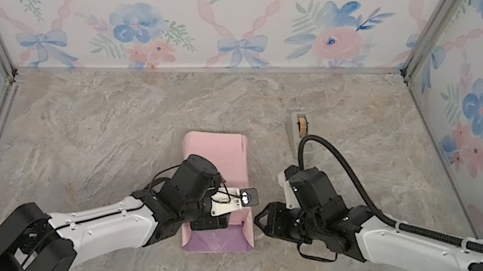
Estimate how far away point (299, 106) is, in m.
1.172
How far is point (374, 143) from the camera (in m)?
1.088
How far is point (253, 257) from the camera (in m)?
0.891
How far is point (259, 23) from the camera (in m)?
1.164
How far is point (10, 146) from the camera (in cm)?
107.5
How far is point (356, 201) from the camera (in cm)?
98.2
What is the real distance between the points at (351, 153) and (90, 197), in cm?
65.7
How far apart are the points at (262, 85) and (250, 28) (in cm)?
16.8
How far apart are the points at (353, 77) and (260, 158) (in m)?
0.428
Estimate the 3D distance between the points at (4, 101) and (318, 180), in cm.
93.3
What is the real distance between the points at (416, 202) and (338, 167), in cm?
18.7
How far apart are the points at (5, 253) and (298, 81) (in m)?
0.965
